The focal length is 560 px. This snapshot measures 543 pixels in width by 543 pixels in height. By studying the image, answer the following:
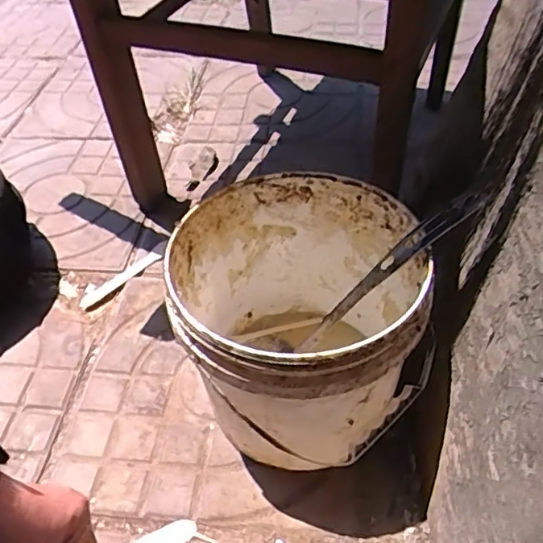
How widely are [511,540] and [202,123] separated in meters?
0.811

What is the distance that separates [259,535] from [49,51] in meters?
1.185

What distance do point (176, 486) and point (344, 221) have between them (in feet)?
0.988

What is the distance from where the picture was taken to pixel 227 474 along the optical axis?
1.765ft

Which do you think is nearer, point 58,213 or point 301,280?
point 301,280

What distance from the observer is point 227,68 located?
1092 millimetres

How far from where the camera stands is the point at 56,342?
662 millimetres

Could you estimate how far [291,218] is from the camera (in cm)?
56.3

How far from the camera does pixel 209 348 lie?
15.86 inches

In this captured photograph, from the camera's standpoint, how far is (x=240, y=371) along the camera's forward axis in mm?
409

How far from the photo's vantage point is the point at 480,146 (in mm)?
510

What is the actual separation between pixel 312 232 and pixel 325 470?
9.18 inches

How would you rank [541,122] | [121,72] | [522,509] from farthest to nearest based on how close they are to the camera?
[121,72] > [541,122] > [522,509]

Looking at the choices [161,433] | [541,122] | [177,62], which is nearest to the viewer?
[541,122]

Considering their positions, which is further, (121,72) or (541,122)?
(121,72)

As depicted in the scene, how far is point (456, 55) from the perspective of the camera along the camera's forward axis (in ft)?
3.564

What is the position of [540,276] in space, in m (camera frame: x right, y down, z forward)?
(0.185, 0.004, 0.386)

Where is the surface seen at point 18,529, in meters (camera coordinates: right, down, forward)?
(-0.155, 0.157, 0.342)

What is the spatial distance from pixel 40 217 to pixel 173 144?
10.31 inches

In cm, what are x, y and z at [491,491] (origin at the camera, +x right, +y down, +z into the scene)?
(15.6, 15.5, 39.6)

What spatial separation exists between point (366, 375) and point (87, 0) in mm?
483

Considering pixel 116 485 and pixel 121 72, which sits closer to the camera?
pixel 116 485

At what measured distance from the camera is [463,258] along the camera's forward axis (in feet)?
1.647
